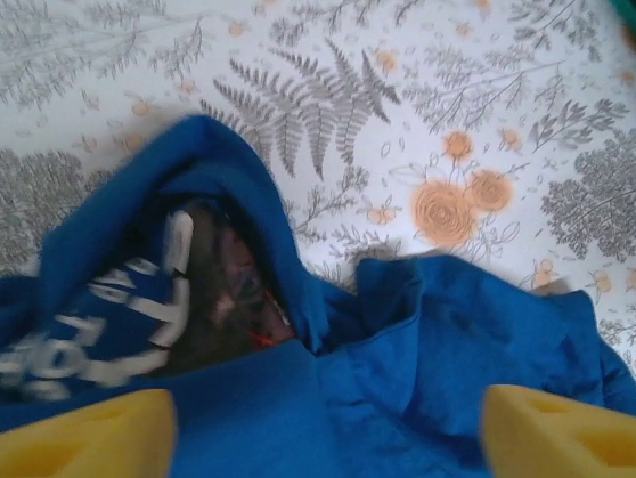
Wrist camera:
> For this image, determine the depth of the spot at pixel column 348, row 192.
around 28.0 centimetres
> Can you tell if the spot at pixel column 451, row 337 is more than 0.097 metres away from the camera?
yep
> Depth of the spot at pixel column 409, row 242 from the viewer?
around 27.7 centimetres
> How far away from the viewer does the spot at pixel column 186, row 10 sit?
around 30.1 centimetres
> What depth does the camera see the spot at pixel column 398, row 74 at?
around 32.1 centimetres
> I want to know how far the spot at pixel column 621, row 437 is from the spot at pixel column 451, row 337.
around 16.7 centimetres
